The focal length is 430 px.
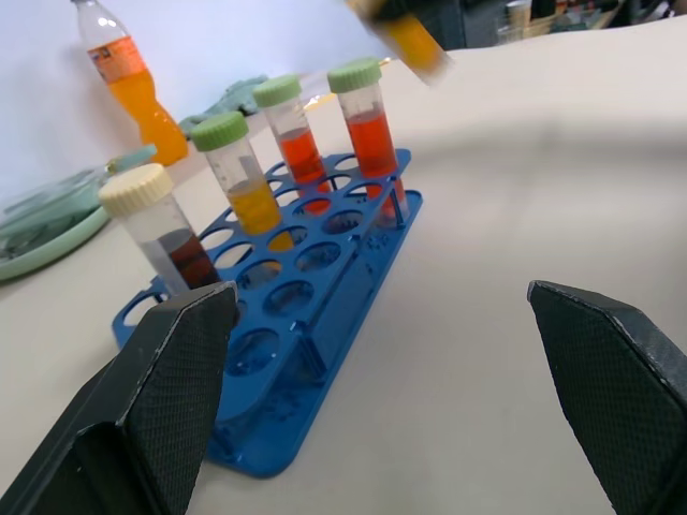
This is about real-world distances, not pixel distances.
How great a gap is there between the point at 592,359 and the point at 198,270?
0.20m

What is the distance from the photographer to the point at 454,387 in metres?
0.20

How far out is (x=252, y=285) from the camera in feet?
0.79

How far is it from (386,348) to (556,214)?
14.9 centimetres

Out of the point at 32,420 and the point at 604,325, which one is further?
the point at 32,420

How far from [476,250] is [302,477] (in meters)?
0.17

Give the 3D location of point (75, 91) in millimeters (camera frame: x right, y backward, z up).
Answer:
(-394, -617, 245)

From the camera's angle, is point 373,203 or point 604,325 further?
point 373,203

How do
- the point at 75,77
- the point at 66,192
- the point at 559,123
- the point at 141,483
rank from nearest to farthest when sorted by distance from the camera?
the point at 141,483 → the point at 559,123 → the point at 66,192 → the point at 75,77

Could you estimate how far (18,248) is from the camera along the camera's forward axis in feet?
1.54

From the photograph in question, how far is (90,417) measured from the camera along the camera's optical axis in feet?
0.19

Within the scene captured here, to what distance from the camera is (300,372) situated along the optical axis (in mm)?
220

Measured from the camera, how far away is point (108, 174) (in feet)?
1.77

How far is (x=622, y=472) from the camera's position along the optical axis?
69 mm

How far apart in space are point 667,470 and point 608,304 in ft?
0.09

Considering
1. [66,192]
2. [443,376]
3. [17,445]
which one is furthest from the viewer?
[66,192]

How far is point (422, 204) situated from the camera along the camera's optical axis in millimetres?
340

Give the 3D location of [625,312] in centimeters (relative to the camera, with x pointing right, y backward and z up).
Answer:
(4.8, -7.2, -0.9)

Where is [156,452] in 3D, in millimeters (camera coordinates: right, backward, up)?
(-28, -63, -29)

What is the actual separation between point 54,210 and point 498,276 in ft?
1.57

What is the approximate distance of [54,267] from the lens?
462 mm

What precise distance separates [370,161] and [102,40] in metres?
0.50

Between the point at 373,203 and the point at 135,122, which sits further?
the point at 135,122
